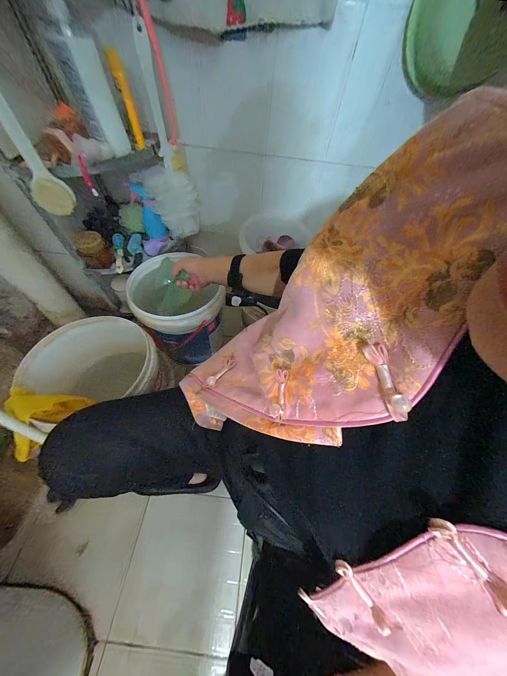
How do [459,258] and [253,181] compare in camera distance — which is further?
[253,181]

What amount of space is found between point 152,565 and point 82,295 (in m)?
0.984

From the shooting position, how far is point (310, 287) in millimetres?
183

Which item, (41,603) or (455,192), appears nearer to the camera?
(455,192)

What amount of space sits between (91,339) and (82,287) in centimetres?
38.2

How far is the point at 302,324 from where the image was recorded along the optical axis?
0.182 metres

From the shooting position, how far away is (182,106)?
0.889m

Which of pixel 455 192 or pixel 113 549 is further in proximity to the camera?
pixel 113 549

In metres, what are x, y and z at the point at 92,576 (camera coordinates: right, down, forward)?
(-0.426, 0.629, 0.587)

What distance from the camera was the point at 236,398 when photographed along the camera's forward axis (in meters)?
0.232

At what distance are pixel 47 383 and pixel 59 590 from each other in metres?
0.527

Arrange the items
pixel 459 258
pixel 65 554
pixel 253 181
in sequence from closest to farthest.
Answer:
pixel 459 258 → pixel 65 554 → pixel 253 181

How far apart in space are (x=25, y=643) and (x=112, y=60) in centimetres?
129.9

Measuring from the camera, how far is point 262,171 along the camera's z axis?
81.8 centimetres

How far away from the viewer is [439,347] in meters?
0.122

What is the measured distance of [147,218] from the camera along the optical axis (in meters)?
0.840

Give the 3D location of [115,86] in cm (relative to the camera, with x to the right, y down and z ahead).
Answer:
(-34.2, -62.3, 55.1)

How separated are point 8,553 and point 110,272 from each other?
83.2cm

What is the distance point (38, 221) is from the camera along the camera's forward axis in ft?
2.113

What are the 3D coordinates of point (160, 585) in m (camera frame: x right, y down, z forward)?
(-0.243, 0.647, 0.580)

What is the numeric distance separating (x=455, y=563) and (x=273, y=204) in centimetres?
118.9

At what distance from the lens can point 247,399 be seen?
227 mm

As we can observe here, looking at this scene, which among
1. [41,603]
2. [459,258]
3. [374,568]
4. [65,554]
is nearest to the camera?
[459,258]
